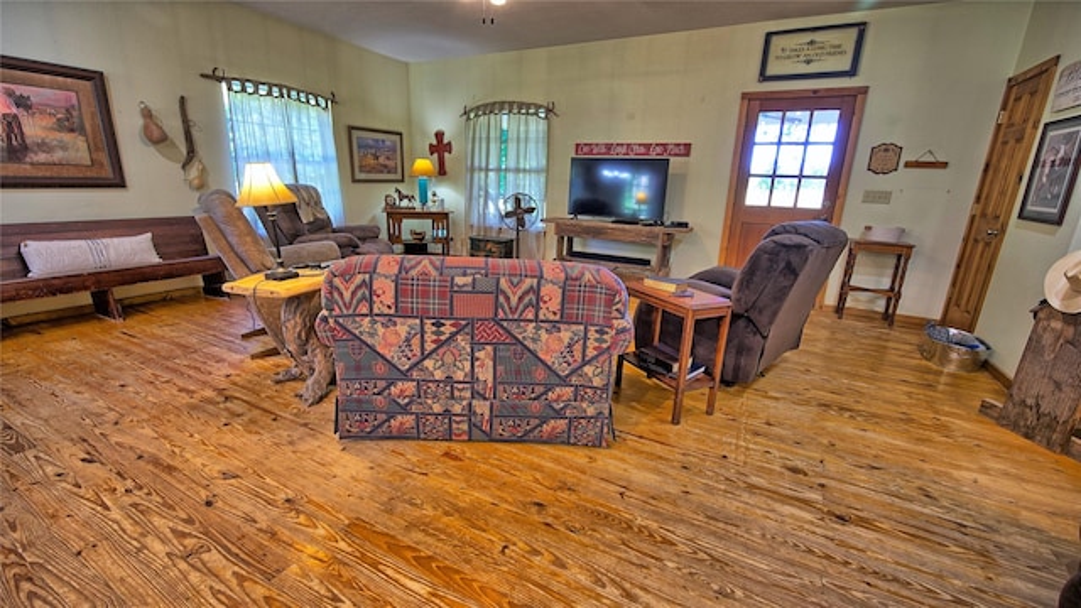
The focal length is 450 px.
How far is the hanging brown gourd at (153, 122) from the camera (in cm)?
369.4
